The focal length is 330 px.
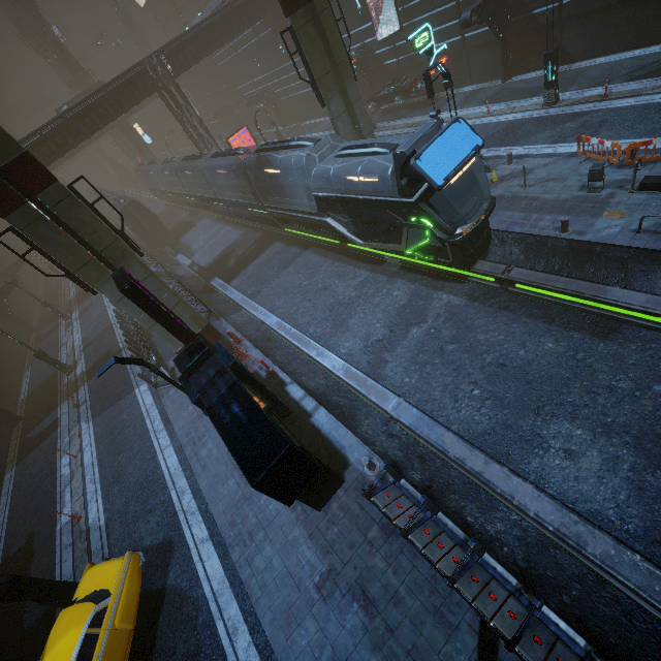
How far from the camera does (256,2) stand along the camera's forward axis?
1230 inches

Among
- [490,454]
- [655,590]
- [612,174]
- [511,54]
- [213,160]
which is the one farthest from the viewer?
[213,160]

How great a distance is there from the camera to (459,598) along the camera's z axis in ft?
22.8

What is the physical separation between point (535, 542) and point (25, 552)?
756 inches

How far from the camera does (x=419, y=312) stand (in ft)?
46.0

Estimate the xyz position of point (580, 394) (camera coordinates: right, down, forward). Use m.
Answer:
(7.09, 1.80, 9.35)

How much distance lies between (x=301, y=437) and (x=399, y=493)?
4028 millimetres

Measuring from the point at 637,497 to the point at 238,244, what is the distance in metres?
27.8

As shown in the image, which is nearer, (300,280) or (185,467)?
(185,467)

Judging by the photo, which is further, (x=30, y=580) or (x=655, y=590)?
(x=30, y=580)

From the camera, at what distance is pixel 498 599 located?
249 inches

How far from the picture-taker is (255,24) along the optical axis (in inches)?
1384

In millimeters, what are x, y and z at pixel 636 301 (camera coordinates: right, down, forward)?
(8860, -852, 9562)

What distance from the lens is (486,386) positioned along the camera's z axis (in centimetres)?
1070

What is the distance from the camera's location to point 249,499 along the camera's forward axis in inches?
422

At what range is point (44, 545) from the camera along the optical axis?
44.7ft

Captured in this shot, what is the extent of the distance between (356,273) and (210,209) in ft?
73.7

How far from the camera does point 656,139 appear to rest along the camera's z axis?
11430 mm

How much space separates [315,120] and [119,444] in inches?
1541

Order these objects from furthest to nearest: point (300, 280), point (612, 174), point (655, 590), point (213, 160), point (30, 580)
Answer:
point (213, 160) → point (300, 280) → point (612, 174) → point (30, 580) → point (655, 590)

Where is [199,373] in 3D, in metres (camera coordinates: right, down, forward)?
(-4.04, 1.32, 10.21)

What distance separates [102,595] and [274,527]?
15.5 ft

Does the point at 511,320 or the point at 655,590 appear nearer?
the point at 655,590
